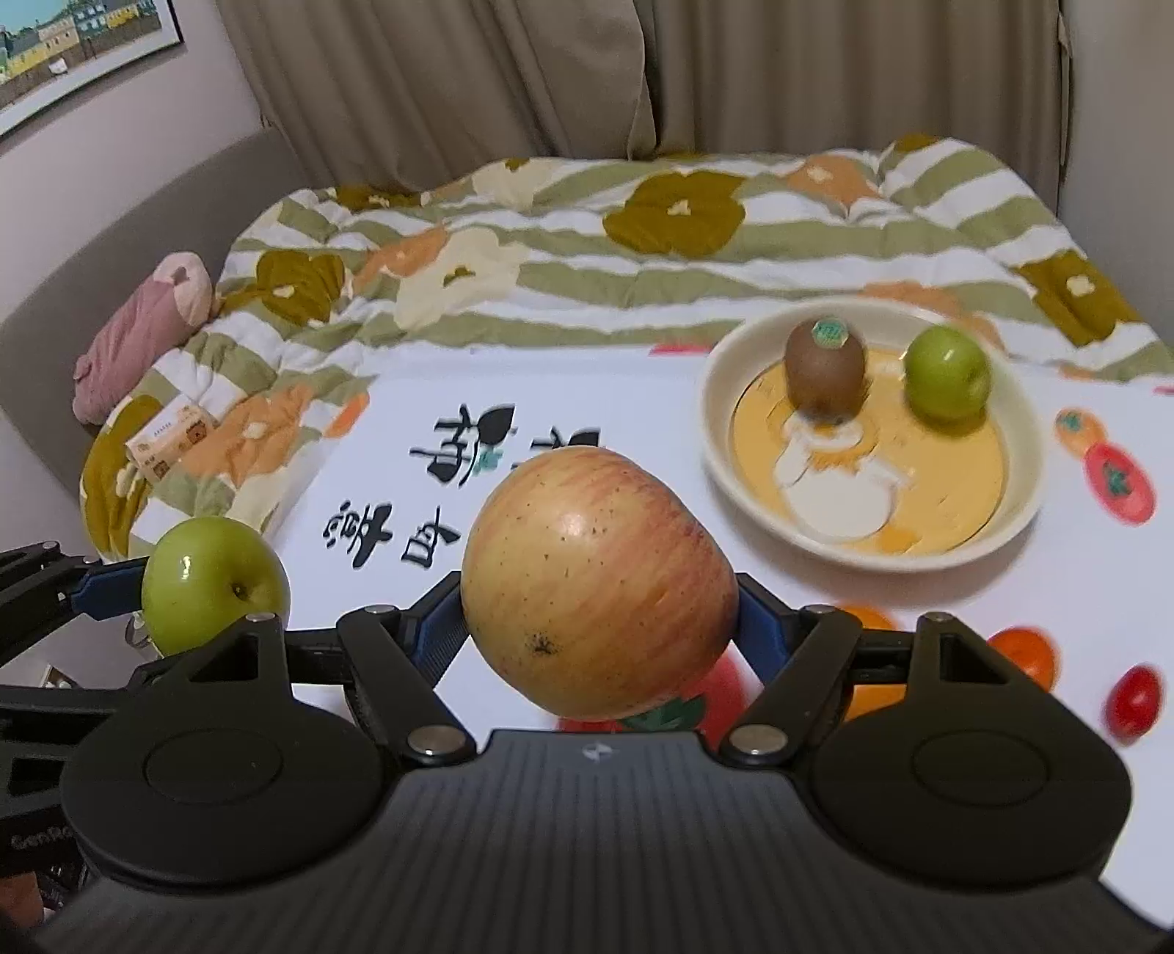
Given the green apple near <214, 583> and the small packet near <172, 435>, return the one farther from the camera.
Looks like the small packet.
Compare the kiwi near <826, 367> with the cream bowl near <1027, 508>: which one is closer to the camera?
The cream bowl, I think.
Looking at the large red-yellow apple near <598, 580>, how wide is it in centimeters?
About 5.9 centimetres, judging by the image.
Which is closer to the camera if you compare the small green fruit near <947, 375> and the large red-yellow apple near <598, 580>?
The closer one is the large red-yellow apple.
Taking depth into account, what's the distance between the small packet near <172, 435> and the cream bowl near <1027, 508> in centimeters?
That's roughly 98.9 centimetres.
